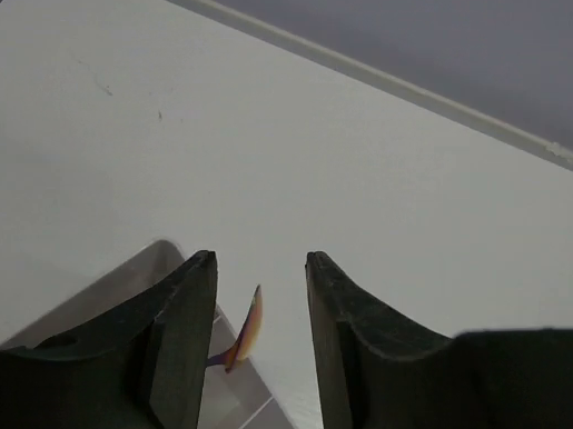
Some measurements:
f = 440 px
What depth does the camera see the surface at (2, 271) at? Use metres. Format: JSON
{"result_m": 0.307}
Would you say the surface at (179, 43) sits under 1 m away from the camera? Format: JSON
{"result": true}
